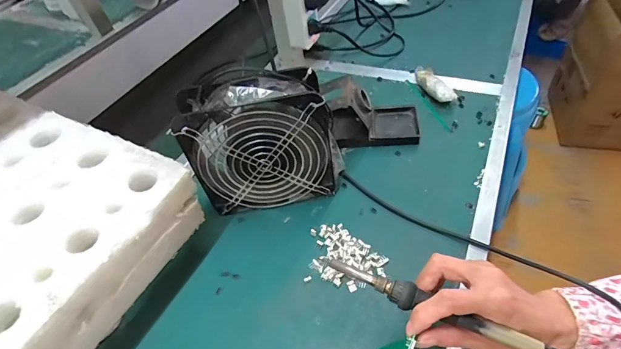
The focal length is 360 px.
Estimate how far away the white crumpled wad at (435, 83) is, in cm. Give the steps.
Edge pixels: (416, 68), (453, 101)
Real size ≈ 7.7 cm
Size in the image = √((453 - 416)² + (101 - 68)²) = 50 px
Distance from the camera = focal length · real size / size in the image = 360 · 7.7 / 50 = 55.4 cm
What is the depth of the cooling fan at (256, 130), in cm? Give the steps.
Edge pixels: (169, 133), (333, 133)
Real size ≈ 18.3 cm
Size in the image = 333 - 169 = 164 px
Distance from the camera = focal length · real size / size in the image = 360 · 18.3 / 164 = 40.2 cm
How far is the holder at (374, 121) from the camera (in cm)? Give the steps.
Edge pixels: (330, 110), (416, 110)
Real size ≈ 11.8 cm
Size in the image = 416 - 330 = 86 px
Distance from the camera = focal length · real size / size in the image = 360 · 11.8 / 86 = 49.4 cm
